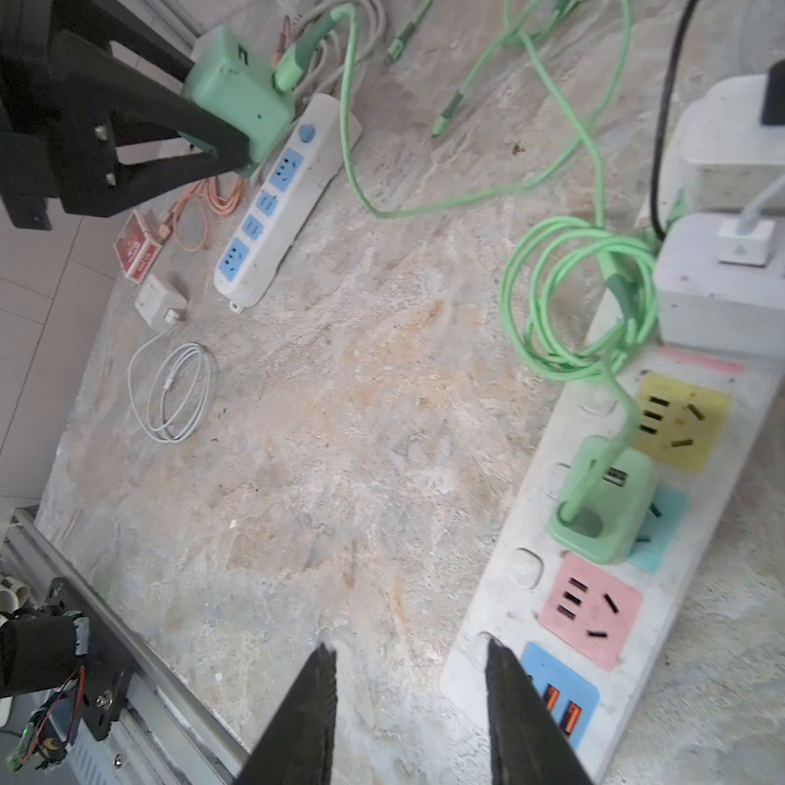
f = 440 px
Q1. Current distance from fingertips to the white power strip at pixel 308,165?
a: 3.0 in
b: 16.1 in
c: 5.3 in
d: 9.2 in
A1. b: 16.1 in

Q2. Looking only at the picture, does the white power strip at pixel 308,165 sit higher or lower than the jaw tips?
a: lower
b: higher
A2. b: higher

